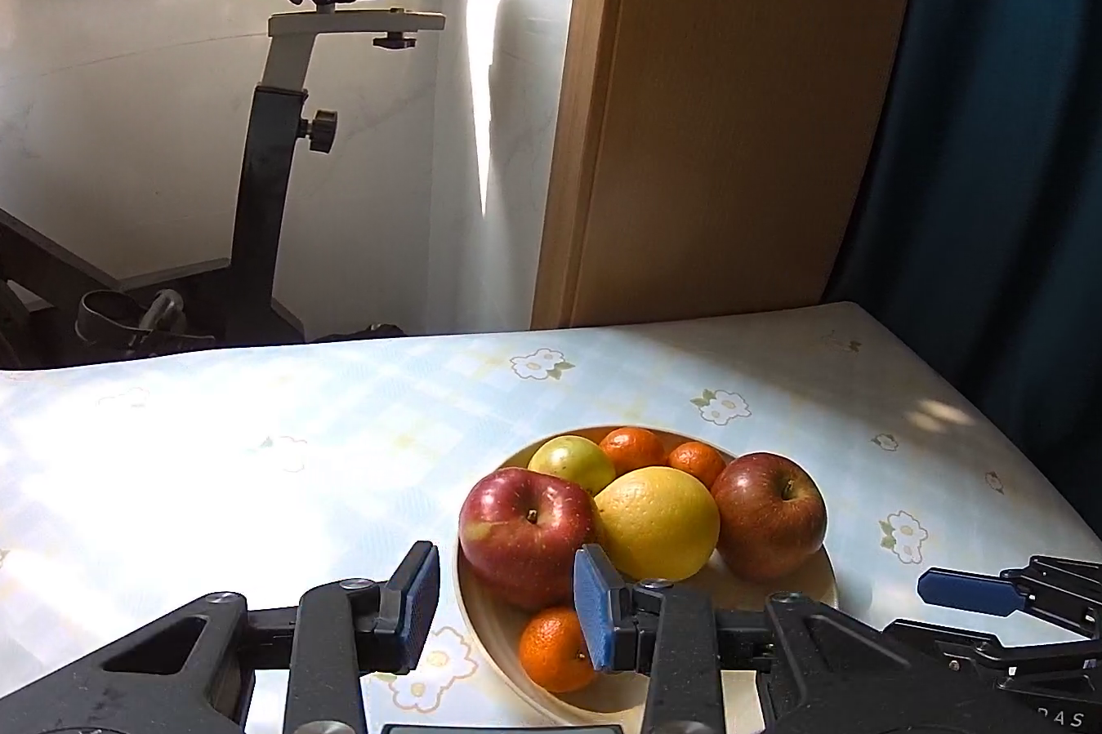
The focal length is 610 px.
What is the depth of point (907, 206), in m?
0.53
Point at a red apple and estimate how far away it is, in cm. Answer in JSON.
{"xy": [525, 524], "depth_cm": 25.9}
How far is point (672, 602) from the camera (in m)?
0.10
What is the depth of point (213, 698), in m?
0.07
